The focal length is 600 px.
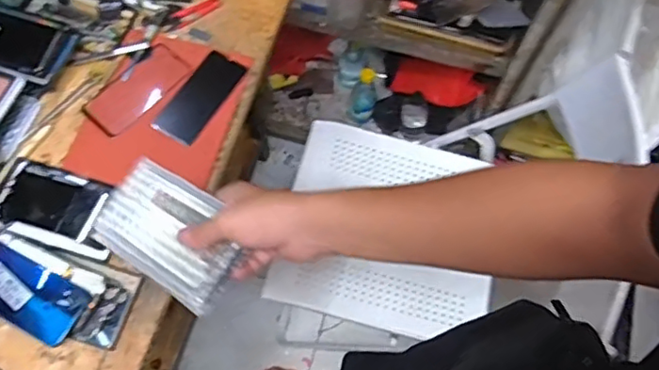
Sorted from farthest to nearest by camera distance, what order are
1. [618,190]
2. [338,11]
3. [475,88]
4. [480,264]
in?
[475,88], [338,11], [480,264], [618,190]

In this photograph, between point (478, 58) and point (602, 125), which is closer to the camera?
point (602, 125)

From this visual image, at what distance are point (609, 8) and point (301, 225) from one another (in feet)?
2.187

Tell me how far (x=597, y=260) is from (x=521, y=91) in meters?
0.696

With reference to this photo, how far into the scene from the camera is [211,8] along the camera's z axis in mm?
920

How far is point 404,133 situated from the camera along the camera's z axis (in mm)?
1457

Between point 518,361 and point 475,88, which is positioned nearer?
point 518,361

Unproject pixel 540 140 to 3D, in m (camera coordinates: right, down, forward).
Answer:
(0.440, -0.092, 1.240)

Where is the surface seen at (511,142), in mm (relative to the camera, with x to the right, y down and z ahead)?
(387, -90, 1264)

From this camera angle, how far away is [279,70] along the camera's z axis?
4.916 ft

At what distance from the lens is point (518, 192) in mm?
436

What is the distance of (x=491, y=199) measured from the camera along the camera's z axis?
0.446 m

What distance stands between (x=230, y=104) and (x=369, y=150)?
364mm

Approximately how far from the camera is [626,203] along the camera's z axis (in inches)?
15.50

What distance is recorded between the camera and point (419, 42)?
3.707 ft

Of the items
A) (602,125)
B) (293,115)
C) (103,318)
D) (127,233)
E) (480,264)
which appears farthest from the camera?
(293,115)

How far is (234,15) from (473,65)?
47.9 cm

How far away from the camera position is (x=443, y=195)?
1.524 ft

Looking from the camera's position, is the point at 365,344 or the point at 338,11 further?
the point at 365,344

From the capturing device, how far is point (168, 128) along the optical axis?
0.860m

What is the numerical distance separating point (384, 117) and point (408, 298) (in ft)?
1.760

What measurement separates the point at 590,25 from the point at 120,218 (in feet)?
2.555

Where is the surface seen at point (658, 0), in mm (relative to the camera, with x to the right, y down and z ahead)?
(525, -294, 941)
